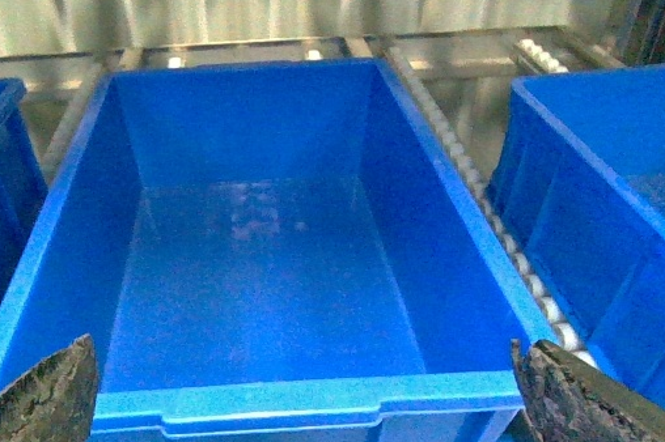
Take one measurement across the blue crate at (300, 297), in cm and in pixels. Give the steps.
Physical span ≈ 35.4 cm
Opposite edges: (5, 299), (514, 270)
Span in pixels = sqrt((514 - 5)^2 + (299 - 270)^2) = 510 px
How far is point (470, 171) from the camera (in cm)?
56.1
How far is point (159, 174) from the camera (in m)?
0.76
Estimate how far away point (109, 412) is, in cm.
29.4
